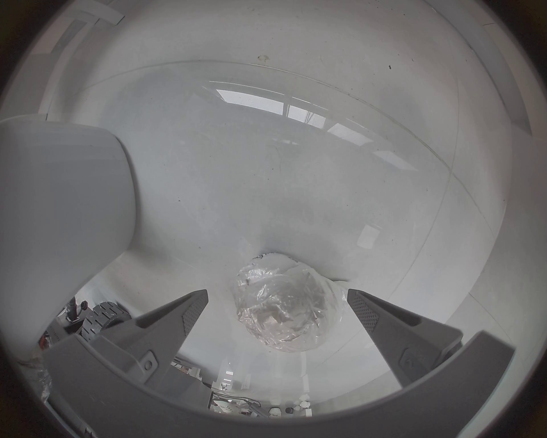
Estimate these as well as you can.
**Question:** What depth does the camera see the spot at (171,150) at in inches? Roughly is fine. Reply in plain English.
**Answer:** Along the camera's viewing axis, the spot at (171,150) is 5 in out.

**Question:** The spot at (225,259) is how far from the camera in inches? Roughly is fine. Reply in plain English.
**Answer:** In camera coordinates, the spot at (225,259) has a depth of 6 in.

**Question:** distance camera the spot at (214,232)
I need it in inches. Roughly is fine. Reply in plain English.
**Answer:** Relative to the camera, the spot at (214,232) sits at a depth of 6 in.

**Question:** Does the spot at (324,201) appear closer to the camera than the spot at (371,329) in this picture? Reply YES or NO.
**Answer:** NO

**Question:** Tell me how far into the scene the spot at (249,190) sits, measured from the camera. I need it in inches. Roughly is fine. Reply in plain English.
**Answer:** The range from the camera to the spot at (249,190) is 5 in.

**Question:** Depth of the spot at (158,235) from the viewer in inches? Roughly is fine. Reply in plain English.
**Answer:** Relative to the camera, the spot at (158,235) sits at a depth of 6 in.

